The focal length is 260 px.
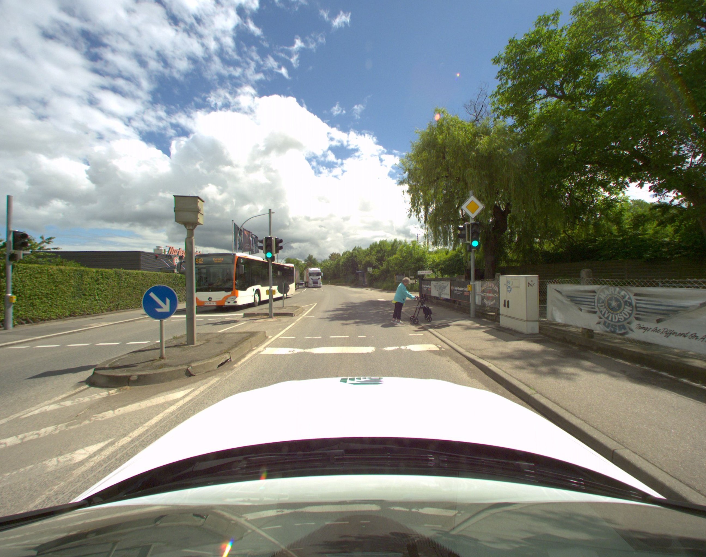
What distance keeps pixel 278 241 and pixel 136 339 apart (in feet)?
17.3

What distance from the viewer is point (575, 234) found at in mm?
19469

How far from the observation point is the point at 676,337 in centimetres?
356

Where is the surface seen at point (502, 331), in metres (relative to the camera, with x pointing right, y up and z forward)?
(3.56, -1.33, 6.50)

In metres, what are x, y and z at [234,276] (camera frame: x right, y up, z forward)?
(-6.14, 0.04, 13.17)

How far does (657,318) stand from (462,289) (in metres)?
6.82

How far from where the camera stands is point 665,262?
11.9 m

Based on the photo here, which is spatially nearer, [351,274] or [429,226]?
[429,226]

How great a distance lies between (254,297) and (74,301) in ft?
23.5

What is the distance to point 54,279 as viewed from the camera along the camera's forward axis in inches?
390

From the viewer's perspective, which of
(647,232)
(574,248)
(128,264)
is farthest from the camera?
(128,264)

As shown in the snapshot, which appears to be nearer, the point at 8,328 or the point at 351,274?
the point at 8,328

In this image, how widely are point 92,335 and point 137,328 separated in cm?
109

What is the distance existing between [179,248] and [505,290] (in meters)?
33.7

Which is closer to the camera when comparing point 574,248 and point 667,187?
point 667,187

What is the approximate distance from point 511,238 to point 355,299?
12568 millimetres

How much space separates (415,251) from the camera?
3679 centimetres

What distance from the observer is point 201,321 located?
997 cm

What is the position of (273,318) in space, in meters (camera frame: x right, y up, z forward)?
(-3.25, -1.59, 10.21)

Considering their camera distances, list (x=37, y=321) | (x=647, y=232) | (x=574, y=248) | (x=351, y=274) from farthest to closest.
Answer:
(x=351, y=274)
(x=574, y=248)
(x=647, y=232)
(x=37, y=321)

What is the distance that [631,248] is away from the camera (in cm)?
1274

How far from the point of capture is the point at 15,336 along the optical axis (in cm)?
753

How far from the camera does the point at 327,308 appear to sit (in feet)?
45.2
